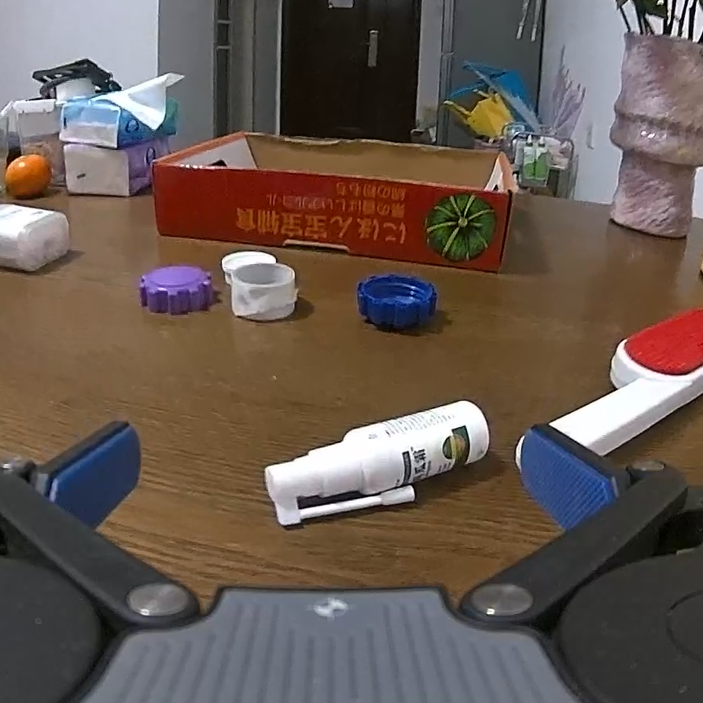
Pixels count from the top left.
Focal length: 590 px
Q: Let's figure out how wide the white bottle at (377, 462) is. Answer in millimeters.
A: About 33 millimeters.
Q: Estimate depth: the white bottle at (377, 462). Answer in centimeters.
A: About 22.3 centimeters.
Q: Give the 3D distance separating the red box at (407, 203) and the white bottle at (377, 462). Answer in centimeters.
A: About 29.0 centimeters.
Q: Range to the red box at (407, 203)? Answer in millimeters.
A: About 474 millimeters.
